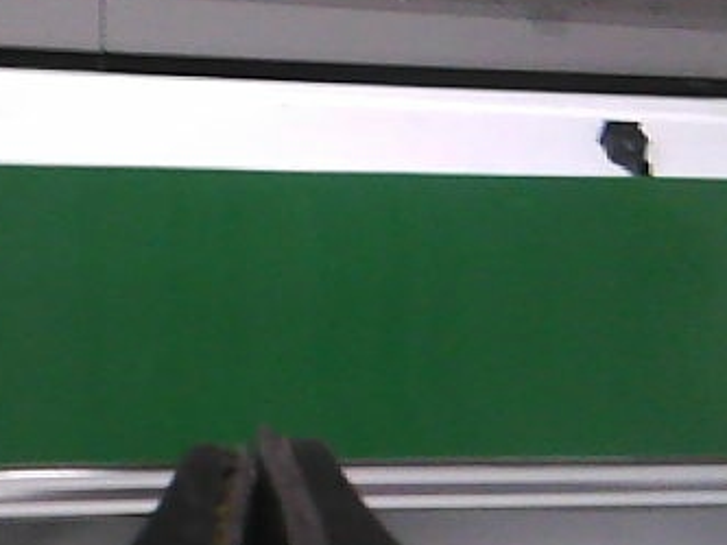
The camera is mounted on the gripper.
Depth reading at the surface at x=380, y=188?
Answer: approximately 445 mm
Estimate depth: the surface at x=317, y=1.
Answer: approximately 591 mm
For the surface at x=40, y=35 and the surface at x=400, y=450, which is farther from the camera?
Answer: the surface at x=40, y=35
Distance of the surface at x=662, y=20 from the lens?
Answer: approximately 635 mm
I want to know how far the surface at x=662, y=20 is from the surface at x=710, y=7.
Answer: approximately 26 mm
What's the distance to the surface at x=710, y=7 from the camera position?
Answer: approximately 633 mm
